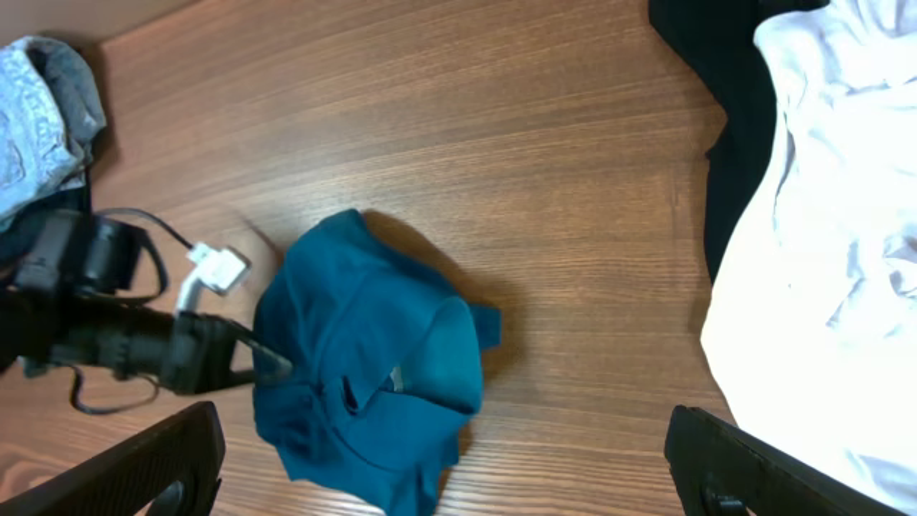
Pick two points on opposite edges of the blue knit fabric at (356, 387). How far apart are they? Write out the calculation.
True size ≈ 22.5 cm
Edges: (317, 482), (410, 258)
Apparent size = √((410 - 317)² + (482 - 258)²) = 243 px
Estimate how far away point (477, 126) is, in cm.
41.8
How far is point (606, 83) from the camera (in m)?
0.38
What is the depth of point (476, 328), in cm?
39.4
